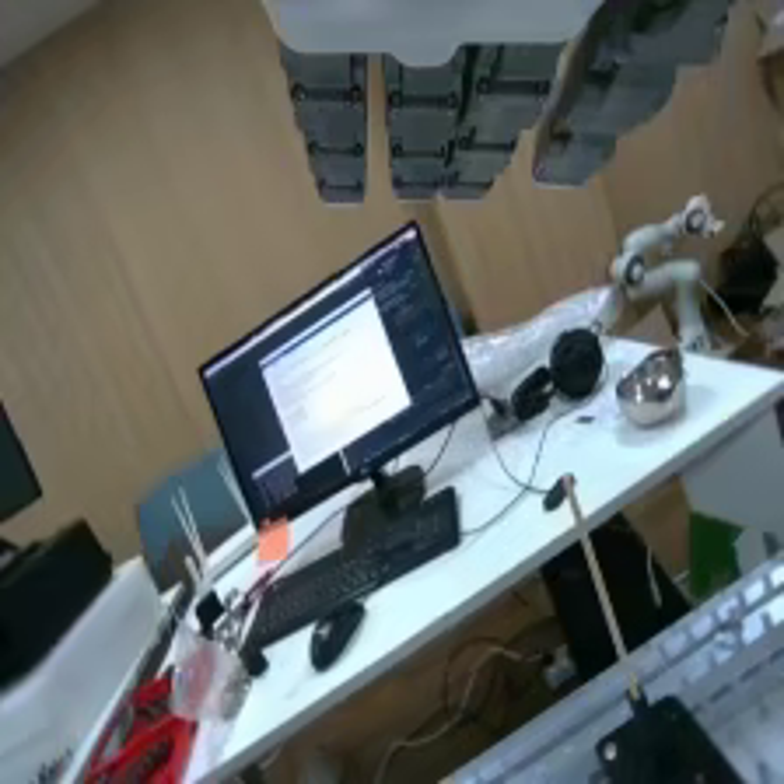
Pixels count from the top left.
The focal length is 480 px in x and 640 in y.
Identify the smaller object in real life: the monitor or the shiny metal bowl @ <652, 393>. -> the shiny metal bowl
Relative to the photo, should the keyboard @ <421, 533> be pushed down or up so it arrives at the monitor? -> up
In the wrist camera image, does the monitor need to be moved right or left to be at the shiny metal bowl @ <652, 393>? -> right
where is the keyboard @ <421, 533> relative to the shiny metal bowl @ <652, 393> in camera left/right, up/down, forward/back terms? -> left: 14.7 inches, then down: 7.7 inches, then forward: 3.9 inches
